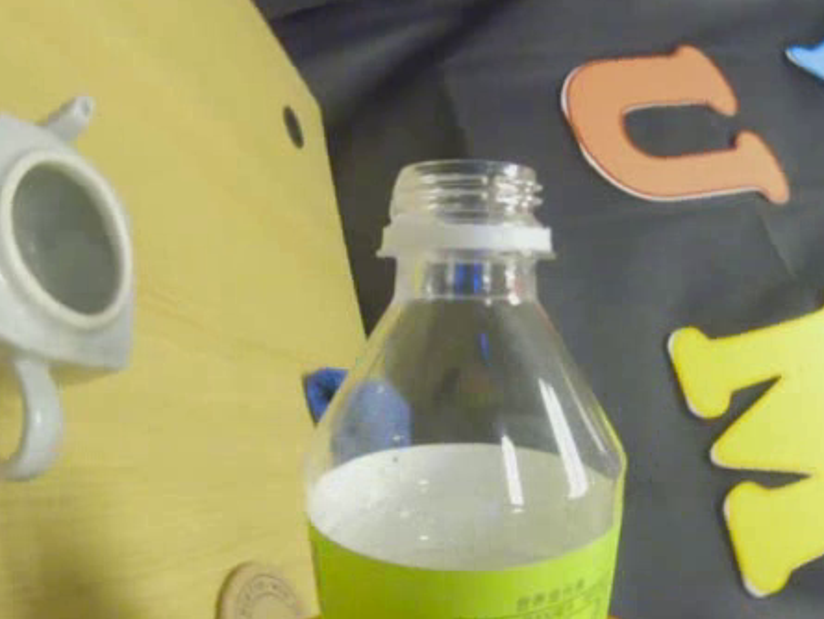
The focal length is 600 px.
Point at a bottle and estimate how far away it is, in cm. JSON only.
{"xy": [461, 475], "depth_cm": 9.8}
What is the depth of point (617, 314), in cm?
68.5
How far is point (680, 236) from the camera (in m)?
0.72
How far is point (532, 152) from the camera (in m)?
0.77
